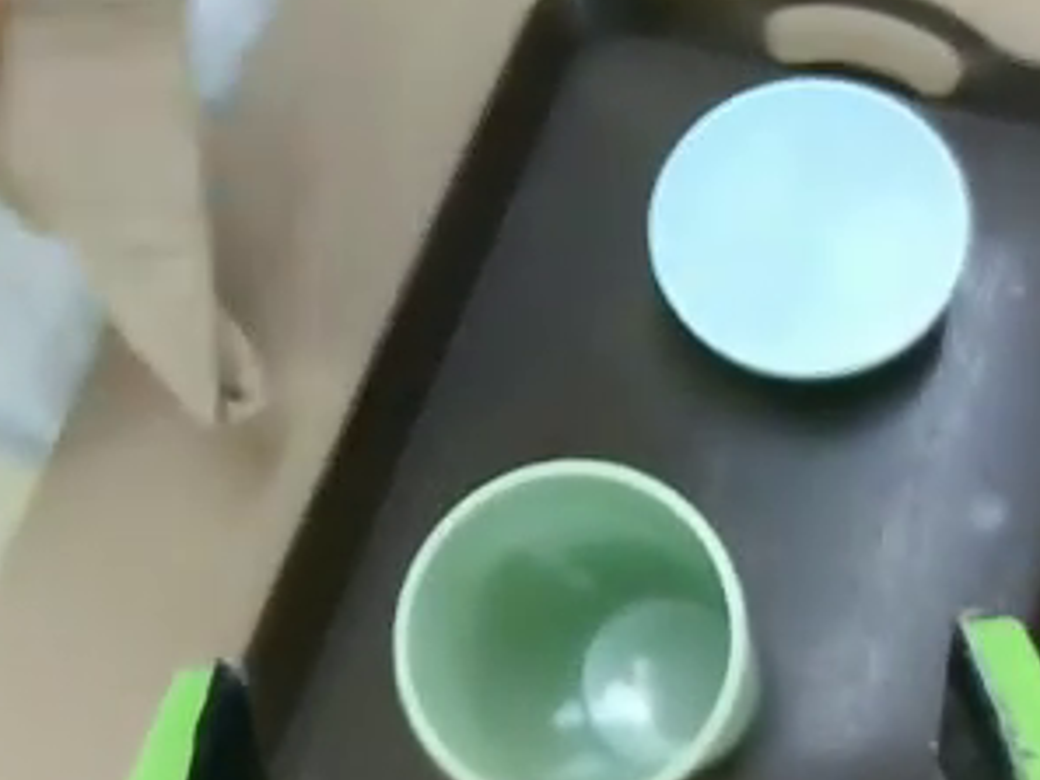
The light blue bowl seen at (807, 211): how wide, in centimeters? 11.5 cm
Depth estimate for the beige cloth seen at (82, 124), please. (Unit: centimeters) The beige cloth seen at (82, 124) sits about 44.5 cm away.
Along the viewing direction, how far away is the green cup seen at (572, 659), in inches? The depth is 17.0 in.
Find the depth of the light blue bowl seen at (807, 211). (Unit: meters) Approximately 0.446 m.
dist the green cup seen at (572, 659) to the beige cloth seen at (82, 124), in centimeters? Best guess: 26.0 cm.
